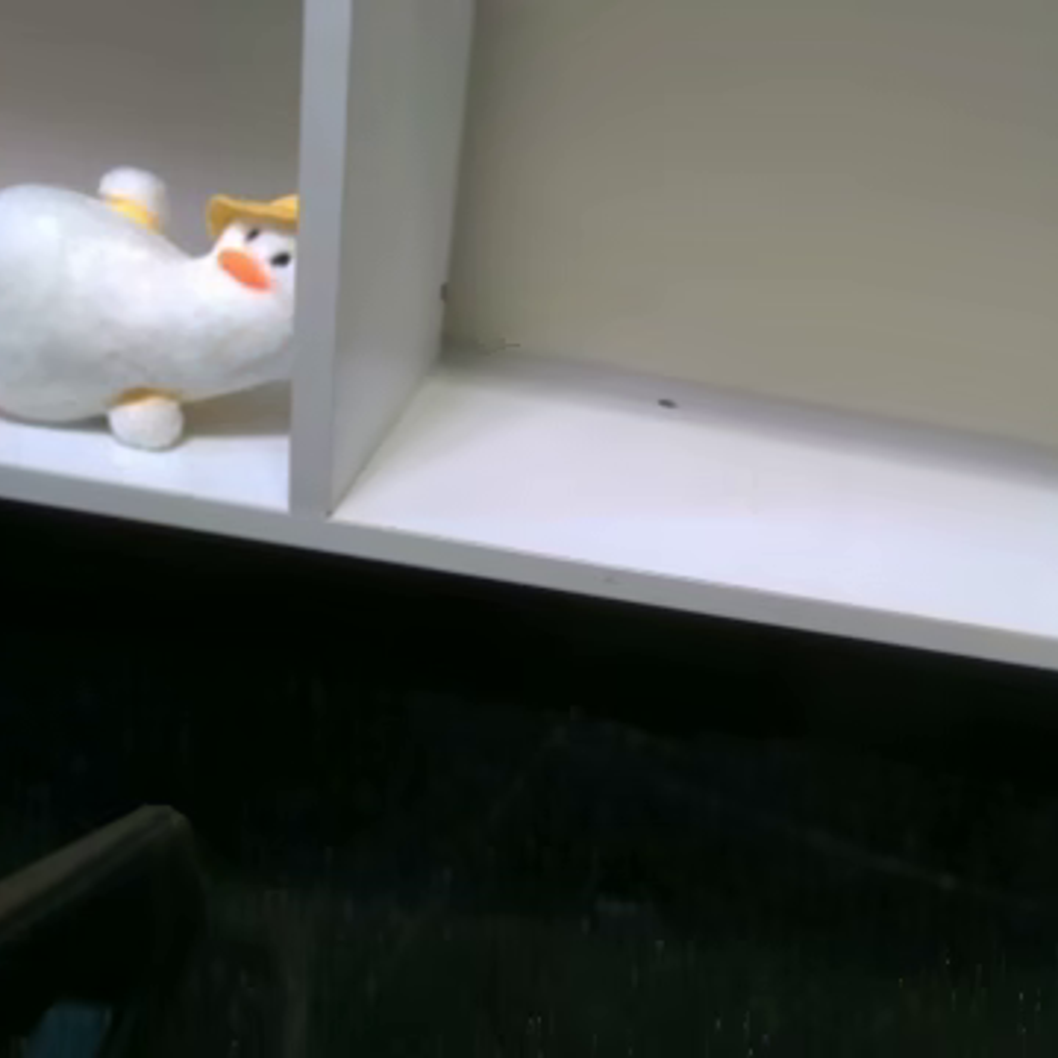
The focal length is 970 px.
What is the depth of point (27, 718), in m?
0.34
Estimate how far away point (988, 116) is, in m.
0.43
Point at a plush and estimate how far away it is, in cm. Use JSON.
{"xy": [92, 324], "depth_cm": 29.7}
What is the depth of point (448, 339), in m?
0.46
